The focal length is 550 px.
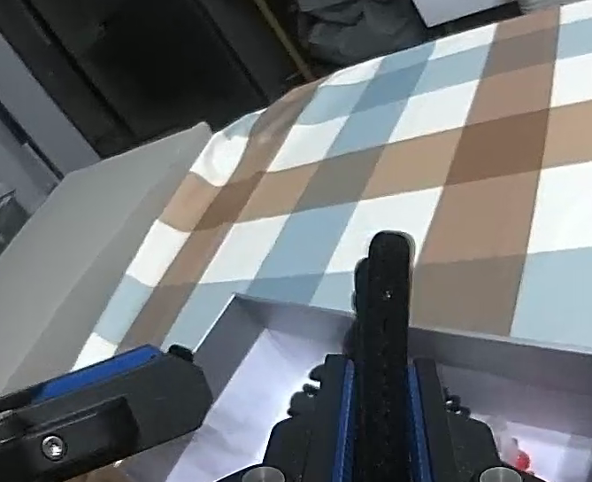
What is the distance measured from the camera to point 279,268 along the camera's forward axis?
14.46 inches

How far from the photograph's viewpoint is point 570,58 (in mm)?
343

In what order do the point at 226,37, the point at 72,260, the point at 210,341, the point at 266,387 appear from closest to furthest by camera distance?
the point at 210,341
the point at 266,387
the point at 72,260
the point at 226,37

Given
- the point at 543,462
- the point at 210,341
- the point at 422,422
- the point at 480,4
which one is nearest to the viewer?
the point at 422,422

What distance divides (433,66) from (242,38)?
155.7 cm

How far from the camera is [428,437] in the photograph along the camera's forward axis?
0.293 feet

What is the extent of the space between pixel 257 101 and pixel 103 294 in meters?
1.62

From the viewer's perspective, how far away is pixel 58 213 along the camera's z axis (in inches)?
27.16

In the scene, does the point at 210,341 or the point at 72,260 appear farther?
the point at 72,260

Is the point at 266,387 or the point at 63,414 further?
the point at 266,387

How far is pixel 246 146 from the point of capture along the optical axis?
1.824ft

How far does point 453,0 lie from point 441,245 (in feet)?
4.41

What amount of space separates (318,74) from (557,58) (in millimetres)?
1625

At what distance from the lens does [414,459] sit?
8.9 cm

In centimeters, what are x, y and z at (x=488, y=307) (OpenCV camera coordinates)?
(8.8, 3.1, 23.9)

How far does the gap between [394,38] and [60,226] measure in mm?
1317

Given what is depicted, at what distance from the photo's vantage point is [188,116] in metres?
2.25

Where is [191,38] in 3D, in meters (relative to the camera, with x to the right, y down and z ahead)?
(-0.399, -0.730, 1.883)

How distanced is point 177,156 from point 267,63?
1.53 m

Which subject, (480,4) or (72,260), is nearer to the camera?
(72,260)

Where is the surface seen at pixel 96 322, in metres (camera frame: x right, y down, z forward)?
(-0.178, 0.071, 0.458)

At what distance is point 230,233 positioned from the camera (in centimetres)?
44.6

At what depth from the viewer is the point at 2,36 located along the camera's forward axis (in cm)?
243.0
